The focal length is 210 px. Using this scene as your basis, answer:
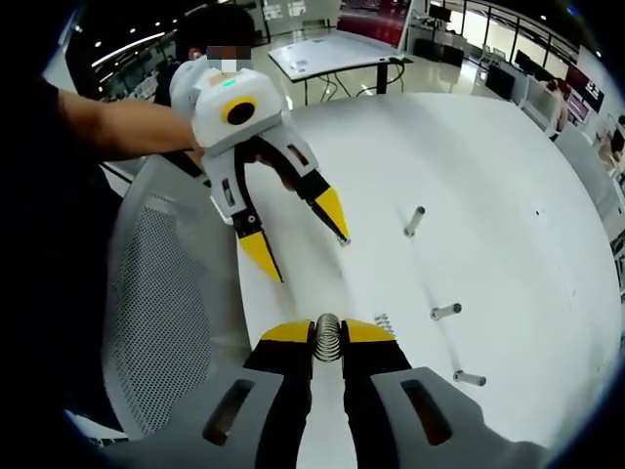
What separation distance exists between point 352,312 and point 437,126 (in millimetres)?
459

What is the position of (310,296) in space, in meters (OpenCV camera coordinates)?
(-0.014, 0.084, 0.249)

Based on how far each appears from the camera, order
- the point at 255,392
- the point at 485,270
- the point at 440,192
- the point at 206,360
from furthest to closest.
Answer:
the point at 440,192, the point at 485,270, the point at 206,360, the point at 255,392

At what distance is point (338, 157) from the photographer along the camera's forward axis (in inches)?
14.35

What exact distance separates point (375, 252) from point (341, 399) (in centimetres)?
19.5

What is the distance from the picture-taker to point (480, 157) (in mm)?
341

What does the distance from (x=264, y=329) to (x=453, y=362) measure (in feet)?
0.814

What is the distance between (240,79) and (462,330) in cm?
34.7

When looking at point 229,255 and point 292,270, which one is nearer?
point 292,270

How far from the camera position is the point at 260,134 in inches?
6.63

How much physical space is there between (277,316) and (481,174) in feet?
1.470

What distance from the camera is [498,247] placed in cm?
24.3

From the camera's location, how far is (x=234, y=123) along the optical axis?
0.430 feet

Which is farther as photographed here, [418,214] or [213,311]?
[213,311]

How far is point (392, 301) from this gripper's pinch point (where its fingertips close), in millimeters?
140

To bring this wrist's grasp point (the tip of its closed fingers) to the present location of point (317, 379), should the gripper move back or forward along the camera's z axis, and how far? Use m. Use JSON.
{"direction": "forward", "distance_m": 0.071}

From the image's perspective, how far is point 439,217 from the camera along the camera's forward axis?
0.928 feet

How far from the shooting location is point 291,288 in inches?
10.12

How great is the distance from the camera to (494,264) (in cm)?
23.2

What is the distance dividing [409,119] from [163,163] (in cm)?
50.8

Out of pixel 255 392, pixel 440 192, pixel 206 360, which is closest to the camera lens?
pixel 255 392

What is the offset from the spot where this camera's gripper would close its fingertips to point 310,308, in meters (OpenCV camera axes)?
(-0.018, 0.036, 0.117)

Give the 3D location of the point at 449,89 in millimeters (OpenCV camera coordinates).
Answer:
(1912, -2082, 2102)

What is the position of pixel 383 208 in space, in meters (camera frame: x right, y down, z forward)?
(0.093, -0.031, 0.301)

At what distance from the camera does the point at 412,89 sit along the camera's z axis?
202.0 centimetres

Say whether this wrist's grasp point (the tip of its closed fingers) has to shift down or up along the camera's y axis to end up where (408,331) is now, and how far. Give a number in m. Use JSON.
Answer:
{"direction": "down", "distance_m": 0.062}
